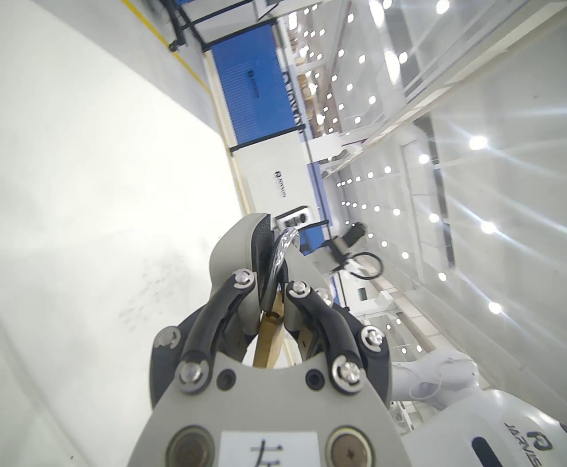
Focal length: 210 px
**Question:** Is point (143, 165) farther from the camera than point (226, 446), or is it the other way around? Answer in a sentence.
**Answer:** The farther one is point (143, 165).

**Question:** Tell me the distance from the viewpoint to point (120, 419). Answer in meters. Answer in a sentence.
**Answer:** The depth is 0.189 m.

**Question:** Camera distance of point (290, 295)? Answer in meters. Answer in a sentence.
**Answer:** That's 0.088 m.

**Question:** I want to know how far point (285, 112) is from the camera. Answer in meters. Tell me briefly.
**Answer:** 2.902 m or so.

